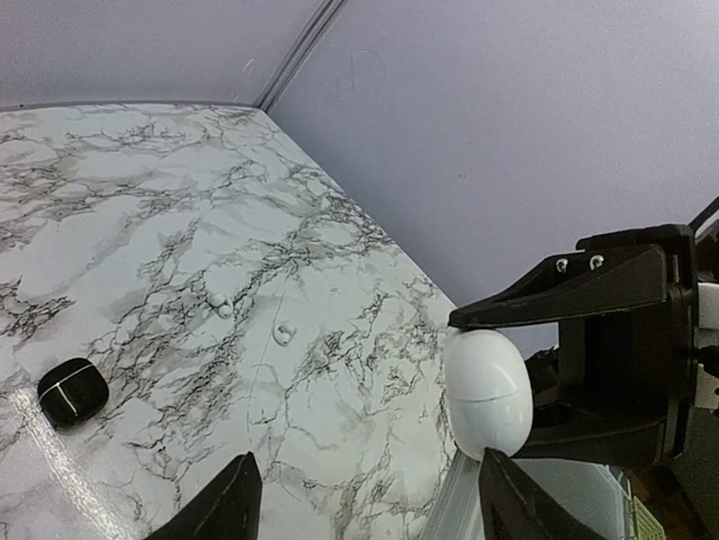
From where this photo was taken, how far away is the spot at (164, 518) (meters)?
0.207m

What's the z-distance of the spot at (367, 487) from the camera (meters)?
0.333m

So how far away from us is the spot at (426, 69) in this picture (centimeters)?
65.0cm

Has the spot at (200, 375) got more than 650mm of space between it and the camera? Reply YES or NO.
NO

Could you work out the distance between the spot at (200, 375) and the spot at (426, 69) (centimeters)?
65.0cm

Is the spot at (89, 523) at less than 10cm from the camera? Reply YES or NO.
NO

